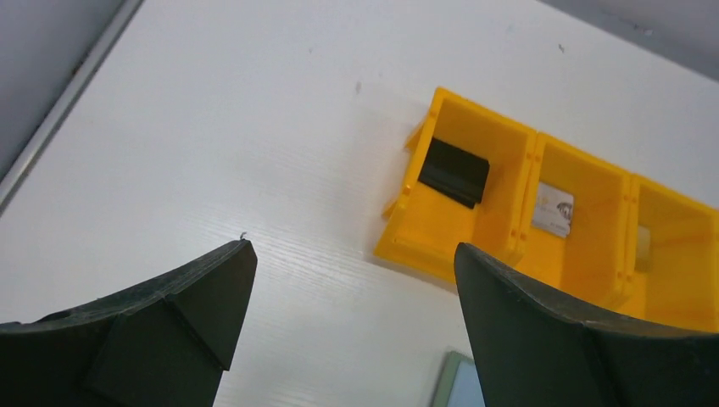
How far is the point at (148, 49) from me, looking through this camera (cm)? Roughly is fine. -> 40 cm
Tell me whether the point at (683, 39) is closer to the camera than the point at (390, 44). Yes or no? -> no
Can you measure the point at (147, 21) to the point at (148, 263) (cm)? Roughly is fine. -> 27 cm
what is distance of the point at (233, 74) to the camera
Measure in cm. Roughly is fine. -> 41 cm
Estimate depth: the point at (176, 58). Measure in cm. Roughly is fine. -> 40 cm
Could you check which is nearer to the camera, the point at (148, 263) or the point at (147, 21)? -> the point at (148, 263)
